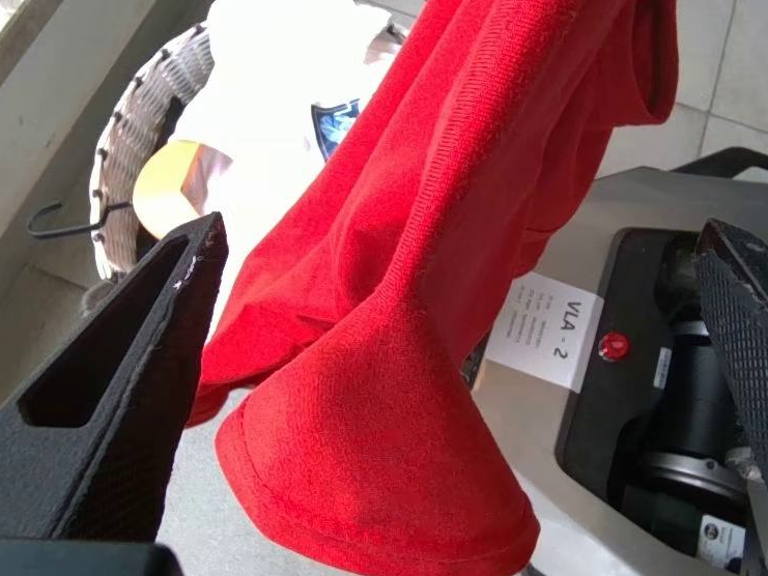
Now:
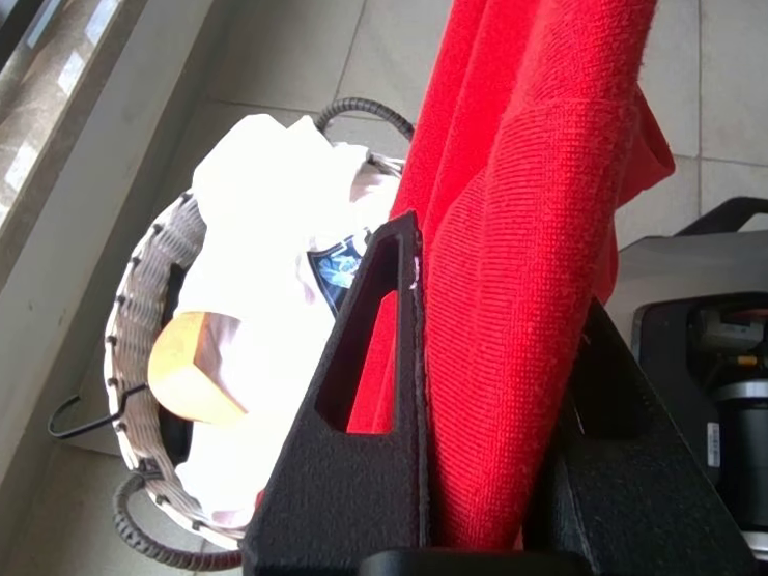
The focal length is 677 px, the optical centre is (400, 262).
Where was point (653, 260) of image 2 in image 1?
[643, 192]
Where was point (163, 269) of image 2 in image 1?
[163, 100]
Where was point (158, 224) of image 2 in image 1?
[166, 50]
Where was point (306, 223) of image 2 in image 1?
[315, 78]
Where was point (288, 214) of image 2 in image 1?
[299, 65]
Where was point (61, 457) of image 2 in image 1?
[29, 279]
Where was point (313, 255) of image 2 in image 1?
[317, 110]
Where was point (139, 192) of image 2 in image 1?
[147, 33]
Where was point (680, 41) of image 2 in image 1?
out of view
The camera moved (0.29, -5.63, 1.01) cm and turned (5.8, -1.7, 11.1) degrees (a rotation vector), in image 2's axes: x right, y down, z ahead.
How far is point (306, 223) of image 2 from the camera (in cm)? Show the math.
Same point in image 1: (315, 78)
Lens distortion: small
Without the rotation = (315, 78) rotated by (-5.8, 1.7, -11.1) degrees = (310, 167)
Shift in y = 167 - 223 = -56 px
Pixels from centre = 167 - 262 = -95 px
Depth = (focal length · move down - pixels from centre · move ahead) / shift = (677 · (-5.63) - (-95) · 1.01) / (-56) = (-3811.51 - (-95.95)) / (-56) = -3715.56 / (-56) = 66.3 cm
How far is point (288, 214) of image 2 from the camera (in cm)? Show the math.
Same point in image 1: (299, 65)
Lens distortion: small
Without the rotation = (299, 65) rotated by (-5.8, 1.7, -11.1) degrees = (293, 158)
Shift in y = 158 - 214 = -56 px
Pixels from centre = 158 - 262 = -104 px
Depth = (focal length · move down - pixels from centre · move ahead) / shift = (677 · (-5.63) - (-104) · 1.01) / (-56) = (-3811.51 - (-105.04)) / (-56) = -3706.47 / (-56) = 66.2 cm
